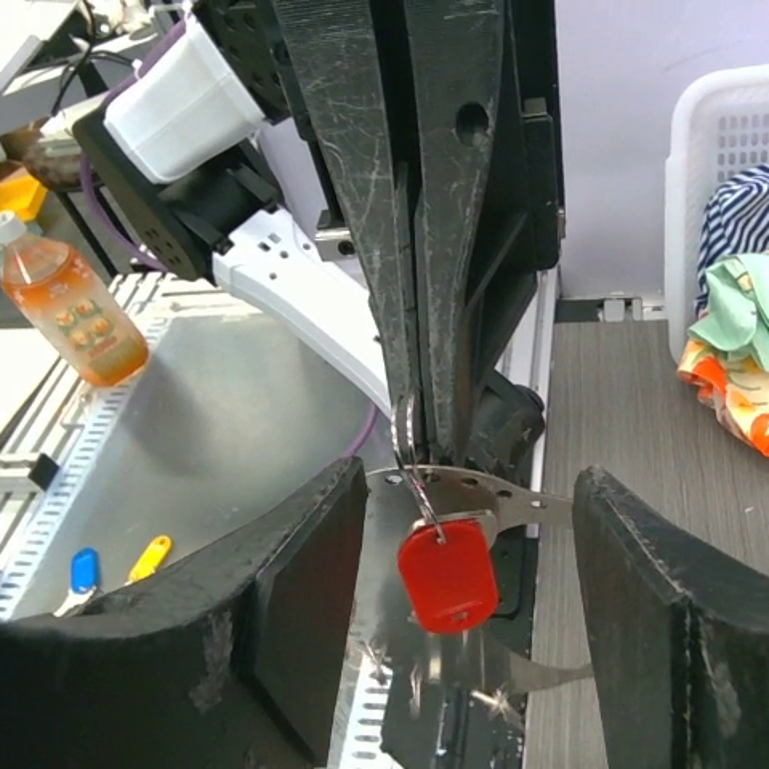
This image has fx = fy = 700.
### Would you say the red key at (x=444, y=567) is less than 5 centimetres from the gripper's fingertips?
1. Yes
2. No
1

